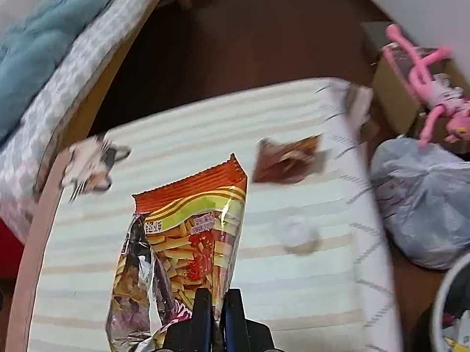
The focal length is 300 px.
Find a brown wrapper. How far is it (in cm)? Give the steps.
Location: (288, 160)
Edges: (285, 143), (285, 183)
Size in pixels = 183 - 143 = 40 px
Physical size ≈ 4.9 cm
Distance = focal length · physical size / size in pixels = 300 · 4.9 / 40 = 36.8 cm
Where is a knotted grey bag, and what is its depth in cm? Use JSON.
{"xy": [427, 212], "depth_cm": 60.6}
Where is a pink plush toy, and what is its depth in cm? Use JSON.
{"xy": [444, 95], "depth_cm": 57.1}
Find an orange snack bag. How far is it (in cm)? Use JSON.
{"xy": [190, 241], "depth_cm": 13.2}
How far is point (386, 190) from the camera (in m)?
0.631
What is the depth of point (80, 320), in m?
0.366
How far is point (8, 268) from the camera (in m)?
0.867
